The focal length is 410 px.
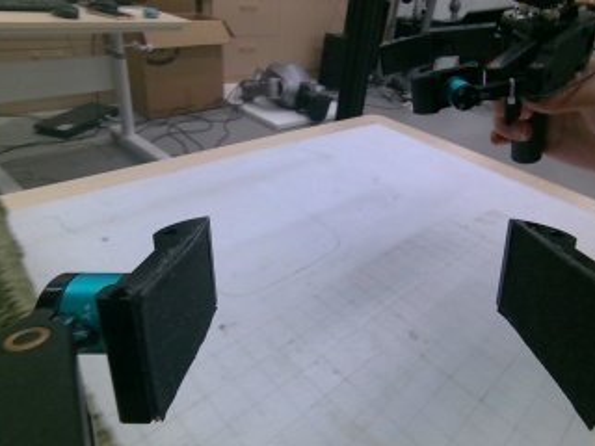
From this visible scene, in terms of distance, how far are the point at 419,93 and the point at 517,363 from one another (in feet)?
0.70

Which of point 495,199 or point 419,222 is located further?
point 495,199

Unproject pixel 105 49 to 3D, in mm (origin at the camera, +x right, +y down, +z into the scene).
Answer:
(-972, -882, 2086)

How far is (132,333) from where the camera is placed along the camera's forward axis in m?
0.07

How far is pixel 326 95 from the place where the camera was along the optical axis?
2.48 metres

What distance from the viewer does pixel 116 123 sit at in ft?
7.33

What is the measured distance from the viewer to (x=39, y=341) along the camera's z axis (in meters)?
0.07

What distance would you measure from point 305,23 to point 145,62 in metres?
1.51

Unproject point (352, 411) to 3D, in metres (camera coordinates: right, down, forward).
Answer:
(0.035, 0.120, 0.253)

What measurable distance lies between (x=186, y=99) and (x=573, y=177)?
7.792 feet

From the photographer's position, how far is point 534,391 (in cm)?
27.6

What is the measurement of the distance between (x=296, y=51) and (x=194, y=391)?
131.91 inches

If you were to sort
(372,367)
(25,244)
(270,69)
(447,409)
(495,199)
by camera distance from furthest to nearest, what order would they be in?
1. (270,69)
2. (495,199)
3. (25,244)
4. (372,367)
5. (447,409)

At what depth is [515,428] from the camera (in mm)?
251

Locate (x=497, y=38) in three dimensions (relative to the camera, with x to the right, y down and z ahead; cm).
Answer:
(14.1, -13.0, 27.5)

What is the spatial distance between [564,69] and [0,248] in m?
0.31

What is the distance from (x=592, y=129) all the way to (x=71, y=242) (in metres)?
0.43

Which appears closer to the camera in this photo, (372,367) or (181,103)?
(372,367)

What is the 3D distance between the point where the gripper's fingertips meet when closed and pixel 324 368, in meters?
0.19

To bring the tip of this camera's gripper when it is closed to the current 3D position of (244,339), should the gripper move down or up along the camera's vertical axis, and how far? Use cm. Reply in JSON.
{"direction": "down", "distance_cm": 7.7}

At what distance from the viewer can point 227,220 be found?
0.42m

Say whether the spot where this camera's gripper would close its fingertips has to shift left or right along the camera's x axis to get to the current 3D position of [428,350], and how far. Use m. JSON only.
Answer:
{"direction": "right", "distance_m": 0.083}

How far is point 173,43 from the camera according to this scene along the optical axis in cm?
221.1

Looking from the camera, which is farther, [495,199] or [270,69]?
[270,69]

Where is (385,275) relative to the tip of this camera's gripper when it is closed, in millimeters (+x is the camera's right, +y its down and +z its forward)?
(66, 41, 255)

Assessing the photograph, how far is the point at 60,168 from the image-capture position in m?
1.84

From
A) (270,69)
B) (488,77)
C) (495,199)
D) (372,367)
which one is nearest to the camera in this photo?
(488,77)
